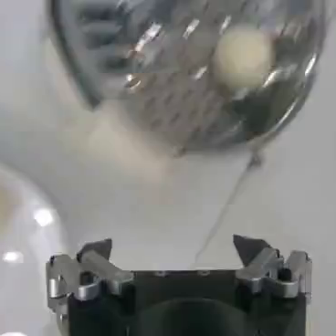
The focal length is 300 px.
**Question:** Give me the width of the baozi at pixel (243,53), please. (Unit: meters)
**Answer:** Roughly 0.065 m.

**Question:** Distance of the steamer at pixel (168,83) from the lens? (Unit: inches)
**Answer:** Its depth is about 13.1 in.

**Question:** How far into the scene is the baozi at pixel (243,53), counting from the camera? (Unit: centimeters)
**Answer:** 33.4 cm or so.

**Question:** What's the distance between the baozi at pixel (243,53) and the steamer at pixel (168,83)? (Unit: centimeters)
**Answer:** Looks like 9.1 cm.

